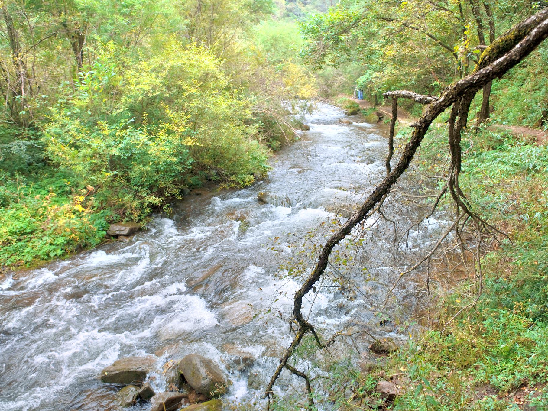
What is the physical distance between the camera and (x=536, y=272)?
442 centimetres

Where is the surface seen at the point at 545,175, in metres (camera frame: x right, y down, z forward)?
(4.29, -0.48, 5.62)

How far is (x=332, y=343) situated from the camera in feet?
13.0

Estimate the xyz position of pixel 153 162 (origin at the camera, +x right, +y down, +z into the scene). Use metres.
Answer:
(-3.29, -1.17, 9.40)

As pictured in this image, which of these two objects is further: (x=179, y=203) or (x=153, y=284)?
(x=179, y=203)

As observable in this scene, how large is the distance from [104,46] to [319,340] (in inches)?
447

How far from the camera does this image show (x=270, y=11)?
20720 millimetres

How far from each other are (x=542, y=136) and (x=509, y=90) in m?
3.93

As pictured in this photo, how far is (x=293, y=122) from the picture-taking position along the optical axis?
1744 cm

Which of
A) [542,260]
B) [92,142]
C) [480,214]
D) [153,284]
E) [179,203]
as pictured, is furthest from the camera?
[179,203]

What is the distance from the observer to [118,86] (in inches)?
396

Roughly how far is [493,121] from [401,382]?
28.7 feet

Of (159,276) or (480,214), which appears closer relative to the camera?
(480,214)

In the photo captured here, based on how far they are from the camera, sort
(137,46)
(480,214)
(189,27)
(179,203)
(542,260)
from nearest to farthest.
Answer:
(542,260) → (480,214) → (179,203) → (137,46) → (189,27)

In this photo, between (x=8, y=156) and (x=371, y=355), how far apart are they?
10.4 meters

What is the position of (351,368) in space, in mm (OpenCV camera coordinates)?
(890, 1867, 4005)

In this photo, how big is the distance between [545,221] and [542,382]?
2519 mm

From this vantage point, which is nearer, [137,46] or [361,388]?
[361,388]

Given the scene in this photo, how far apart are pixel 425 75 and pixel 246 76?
751 centimetres

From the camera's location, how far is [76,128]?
9166 mm

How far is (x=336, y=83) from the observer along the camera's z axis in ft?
92.7

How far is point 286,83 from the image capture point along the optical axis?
15819mm

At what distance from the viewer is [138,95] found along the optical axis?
32.5 feet
